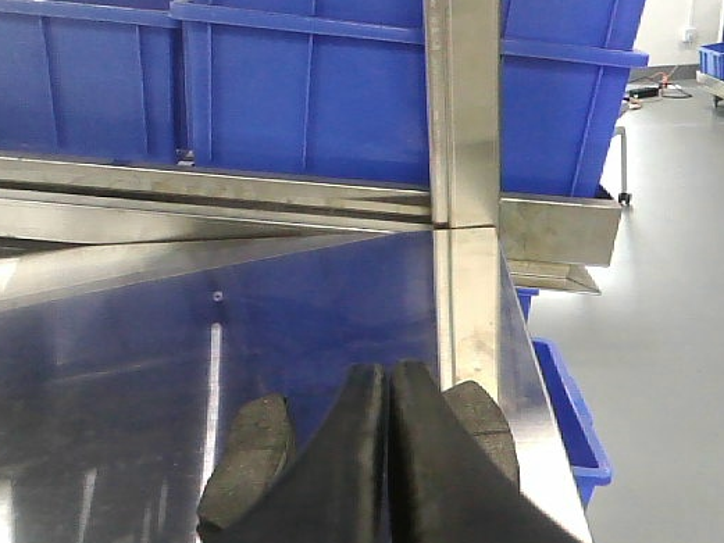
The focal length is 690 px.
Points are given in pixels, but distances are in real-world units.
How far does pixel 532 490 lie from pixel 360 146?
0.474 meters

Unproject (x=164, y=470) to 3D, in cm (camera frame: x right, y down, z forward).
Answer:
(-10.2, 10.3, 36.7)

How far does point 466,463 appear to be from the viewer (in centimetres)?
8.5

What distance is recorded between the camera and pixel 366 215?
70.9 cm

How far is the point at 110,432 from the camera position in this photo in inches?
15.72

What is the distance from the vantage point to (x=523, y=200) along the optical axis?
2.311 ft

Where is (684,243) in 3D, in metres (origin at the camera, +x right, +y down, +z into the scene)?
(1.150, -0.099, 2.423)

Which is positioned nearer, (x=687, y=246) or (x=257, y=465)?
(x=257, y=465)

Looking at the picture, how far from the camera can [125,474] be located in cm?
36.6

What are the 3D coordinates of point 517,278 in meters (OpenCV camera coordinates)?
(0.172, 0.008, 0.752)

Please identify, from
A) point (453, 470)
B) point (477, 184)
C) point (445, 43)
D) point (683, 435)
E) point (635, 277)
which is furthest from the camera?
point (635, 277)

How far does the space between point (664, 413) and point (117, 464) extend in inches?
59.66

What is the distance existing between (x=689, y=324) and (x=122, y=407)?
1.871 metres

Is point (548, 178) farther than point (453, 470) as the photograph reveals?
Yes

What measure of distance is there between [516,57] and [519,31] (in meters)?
0.025

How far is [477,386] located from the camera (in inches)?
15.75

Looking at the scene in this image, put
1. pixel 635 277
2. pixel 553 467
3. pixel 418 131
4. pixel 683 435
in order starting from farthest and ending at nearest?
1. pixel 635 277
2. pixel 683 435
3. pixel 418 131
4. pixel 553 467

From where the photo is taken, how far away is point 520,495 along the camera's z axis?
0.254 ft

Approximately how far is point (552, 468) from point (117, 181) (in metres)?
0.532

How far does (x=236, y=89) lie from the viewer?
0.706 metres

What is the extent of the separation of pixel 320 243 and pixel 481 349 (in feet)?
0.798

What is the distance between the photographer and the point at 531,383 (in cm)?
41.0

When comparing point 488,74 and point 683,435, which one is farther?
point 683,435
